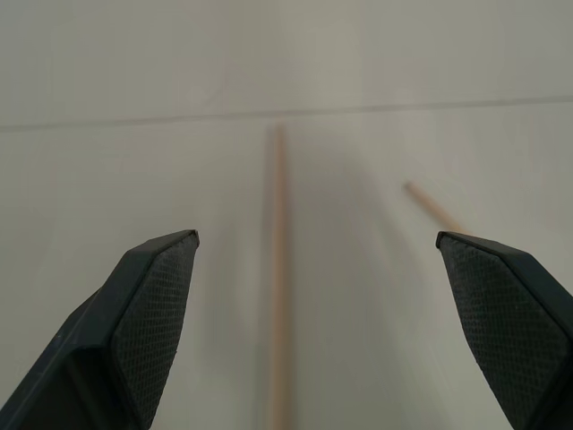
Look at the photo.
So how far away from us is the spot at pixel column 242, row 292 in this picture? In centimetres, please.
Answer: 15.5 cm
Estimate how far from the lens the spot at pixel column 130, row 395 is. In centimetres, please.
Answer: 6.2 cm
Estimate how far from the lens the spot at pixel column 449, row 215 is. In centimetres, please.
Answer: 18.3 cm
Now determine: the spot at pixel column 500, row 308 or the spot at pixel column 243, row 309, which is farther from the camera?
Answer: the spot at pixel column 243, row 309
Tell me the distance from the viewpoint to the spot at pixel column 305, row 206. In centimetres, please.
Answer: 18.0 cm
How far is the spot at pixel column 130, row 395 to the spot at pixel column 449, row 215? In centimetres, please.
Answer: 16.8 cm
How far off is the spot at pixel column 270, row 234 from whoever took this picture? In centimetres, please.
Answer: 17.1 cm
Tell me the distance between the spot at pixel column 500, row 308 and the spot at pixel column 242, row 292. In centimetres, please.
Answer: 10.5 cm
